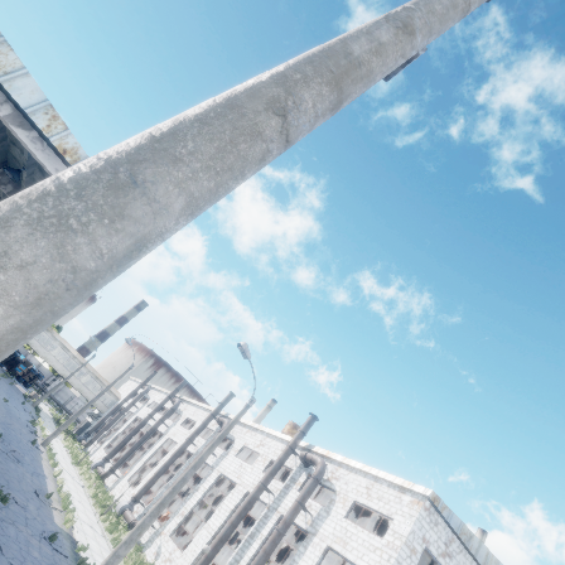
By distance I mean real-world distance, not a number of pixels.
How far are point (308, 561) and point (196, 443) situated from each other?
800 inches

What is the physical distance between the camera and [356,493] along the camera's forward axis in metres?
21.8

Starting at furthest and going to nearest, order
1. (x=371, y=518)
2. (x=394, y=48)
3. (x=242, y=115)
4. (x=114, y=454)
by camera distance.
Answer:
(x=114, y=454) → (x=371, y=518) → (x=394, y=48) → (x=242, y=115)

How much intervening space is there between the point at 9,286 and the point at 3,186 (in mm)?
18845

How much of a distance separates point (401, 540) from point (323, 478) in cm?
701

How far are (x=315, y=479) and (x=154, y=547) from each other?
1453 cm

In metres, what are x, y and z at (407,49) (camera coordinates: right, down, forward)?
(0.77, -1.41, 2.38)

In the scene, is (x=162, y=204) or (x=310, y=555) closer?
(x=162, y=204)

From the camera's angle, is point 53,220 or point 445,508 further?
point 445,508

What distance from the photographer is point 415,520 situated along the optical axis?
18.3 m

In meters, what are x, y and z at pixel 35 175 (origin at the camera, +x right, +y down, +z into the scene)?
(-8.34, -3.68, 15.08)

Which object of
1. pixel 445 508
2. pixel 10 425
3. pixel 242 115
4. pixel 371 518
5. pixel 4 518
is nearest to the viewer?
pixel 242 115

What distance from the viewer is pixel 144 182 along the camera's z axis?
144 centimetres

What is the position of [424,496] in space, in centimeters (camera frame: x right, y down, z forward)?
(698, 1038, 1887)

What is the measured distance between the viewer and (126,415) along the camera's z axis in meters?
58.5

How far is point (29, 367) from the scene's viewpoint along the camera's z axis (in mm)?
69617

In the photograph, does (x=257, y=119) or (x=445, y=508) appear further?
(x=445, y=508)

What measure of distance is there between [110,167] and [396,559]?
840 inches

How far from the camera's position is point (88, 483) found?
37.4 meters

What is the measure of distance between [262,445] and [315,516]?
375 inches

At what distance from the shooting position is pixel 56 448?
40178 mm

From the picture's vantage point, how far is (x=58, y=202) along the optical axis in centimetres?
132

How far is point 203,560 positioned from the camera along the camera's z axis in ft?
77.2
